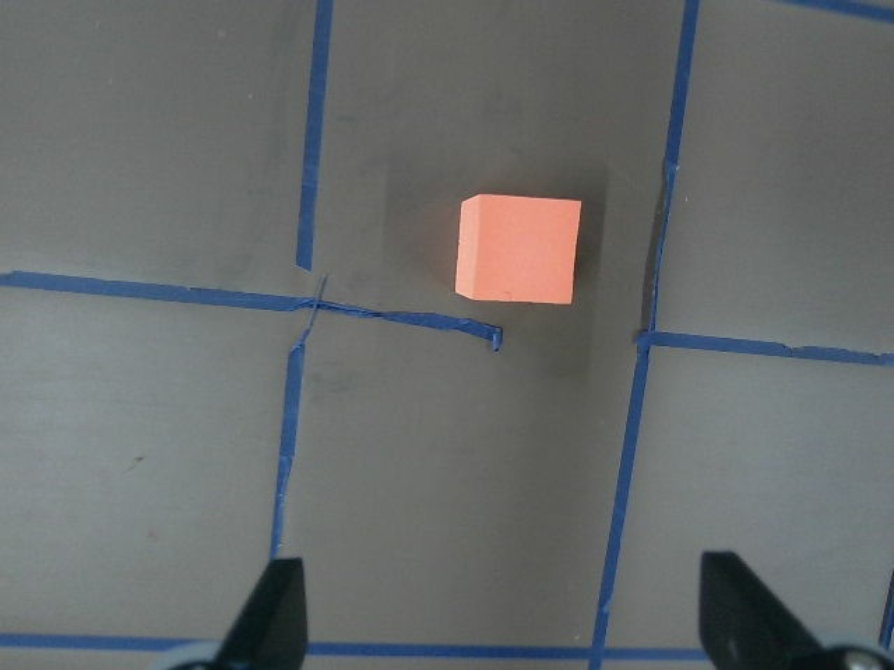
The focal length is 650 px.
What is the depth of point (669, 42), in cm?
42.6
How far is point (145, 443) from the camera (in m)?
0.418
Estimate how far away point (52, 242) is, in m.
0.394
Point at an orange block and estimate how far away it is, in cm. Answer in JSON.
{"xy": [517, 240], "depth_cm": 37.1}
